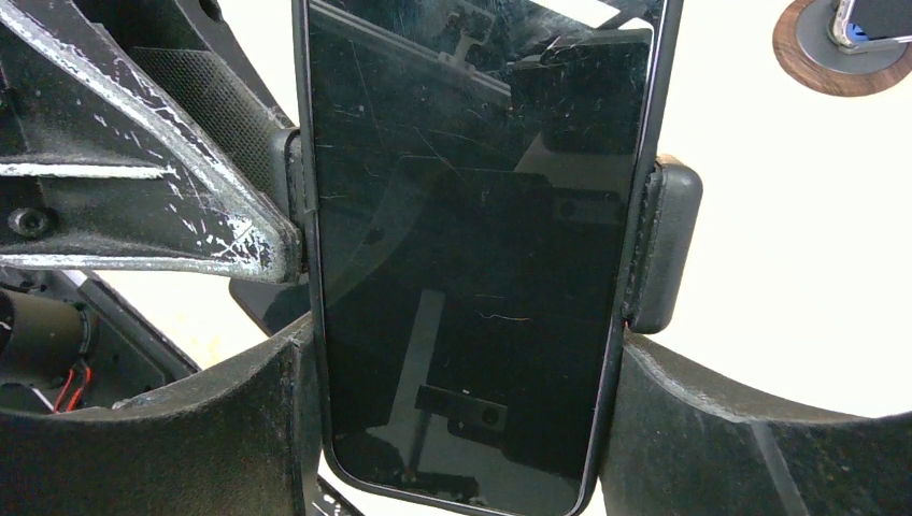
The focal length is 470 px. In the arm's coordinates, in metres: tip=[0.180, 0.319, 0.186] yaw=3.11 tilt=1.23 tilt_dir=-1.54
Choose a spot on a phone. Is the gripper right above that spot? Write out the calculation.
Phone: at (483, 108)
Spot straight below the gripper: (459, 313)
Offset right in the picture ≈ 0.017 m
Offset up in the picture ≈ 0.026 m
Picture right, in the arm's axes = (cos(yaw), sin(yaw)) = (cos(3.11), sin(3.11)) = (-1.000, 0.032)
Picture up, in the arm's axes = (-sin(yaw), cos(yaw)) = (-0.032, -1.000)
Move = offset right × picture right + offset up × picture up = 0.017 × (-1.000, 0.032) + 0.026 × (-0.032, -1.000) = (-0.018, -0.025) m
New position = tip + move = (0.180, 0.319) + (-0.018, -0.025) = (0.162, 0.294) m
Distance to move = √((-0.018)² + (-0.025)²) = 0.031 m
Lined up (within 0.02 m)? 0.031 ≥ 0.02, so no
